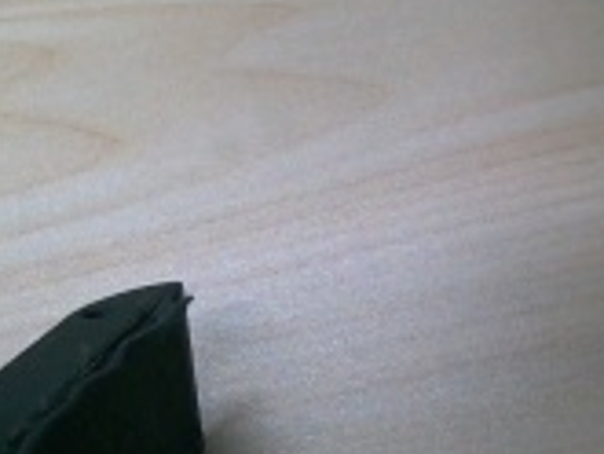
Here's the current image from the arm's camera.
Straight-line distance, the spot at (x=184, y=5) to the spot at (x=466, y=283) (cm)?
roughly 7.4 centimeters

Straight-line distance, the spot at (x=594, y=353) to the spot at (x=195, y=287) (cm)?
roughly 5.6 centimeters

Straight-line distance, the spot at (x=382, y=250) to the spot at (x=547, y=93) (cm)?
roughly 4.0 centimeters

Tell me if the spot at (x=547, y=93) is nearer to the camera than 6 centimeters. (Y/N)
N

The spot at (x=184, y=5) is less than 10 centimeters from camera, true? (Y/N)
N

